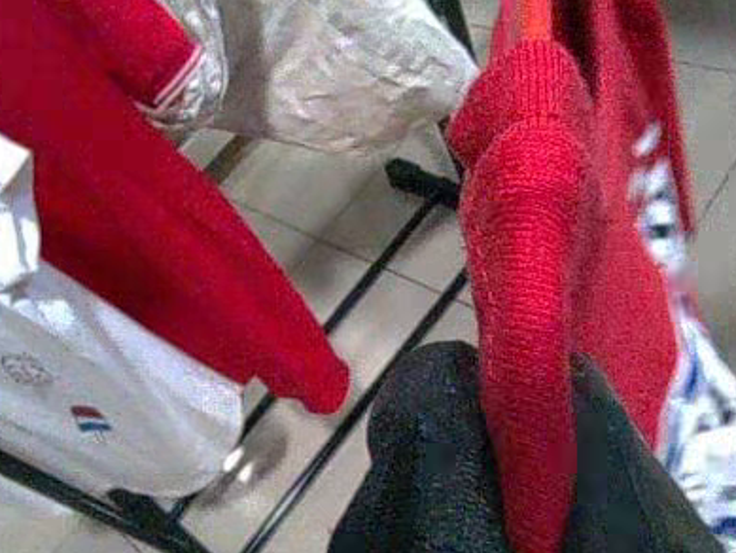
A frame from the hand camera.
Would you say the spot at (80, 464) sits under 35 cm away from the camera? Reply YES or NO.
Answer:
NO
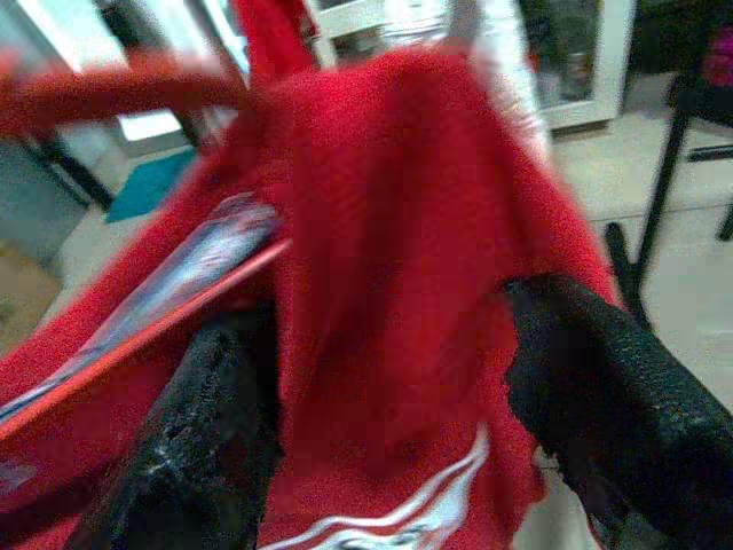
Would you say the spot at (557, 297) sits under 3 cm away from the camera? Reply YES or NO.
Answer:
NO
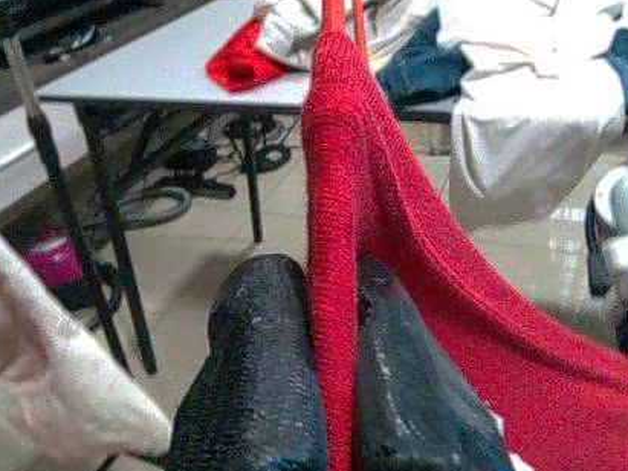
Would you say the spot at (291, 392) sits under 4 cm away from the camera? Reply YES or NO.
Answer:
NO
